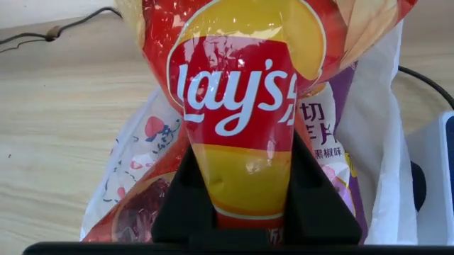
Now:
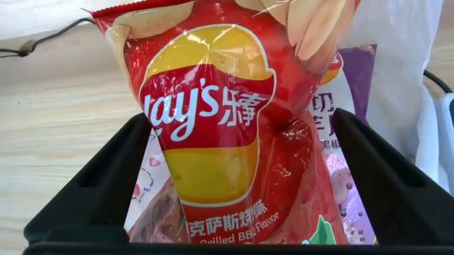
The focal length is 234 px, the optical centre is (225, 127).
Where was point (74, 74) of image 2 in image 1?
[95, 61]
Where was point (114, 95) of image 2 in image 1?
[130, 85]
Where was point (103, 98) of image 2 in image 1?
[120, 86]
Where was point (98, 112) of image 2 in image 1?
[115, 99]
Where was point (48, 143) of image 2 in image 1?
[70, 126]
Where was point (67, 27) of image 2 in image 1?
[91, 15]
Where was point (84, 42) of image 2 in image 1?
[105, 30]
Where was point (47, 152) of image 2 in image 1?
[69, 134]
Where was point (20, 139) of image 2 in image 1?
[46, 120]
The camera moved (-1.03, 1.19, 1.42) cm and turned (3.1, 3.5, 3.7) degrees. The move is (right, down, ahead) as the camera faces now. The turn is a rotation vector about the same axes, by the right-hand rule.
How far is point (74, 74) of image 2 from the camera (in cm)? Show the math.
Same point in image 1: (95, 61)
Lens distortion: small
Without the rotation = (95, 61) rotated by (-3.1, -3.5, -3.7) degrees = (74, 81)
Disparity in y = 81 - 74 = 7 px, too small to triangulate
Depth ≈ 44.3 cm
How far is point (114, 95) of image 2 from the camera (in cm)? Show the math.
Same point in image 1: (130, 85)
Lens distortion: small
Without the rotation = (130, 85) rotated by (-3.1, -3.5, -3.7) degrees = (112, 104)
Disparity in y = 104 - 95 = 9 px, too small to triangulate
Depth ≈ 38.7 cm
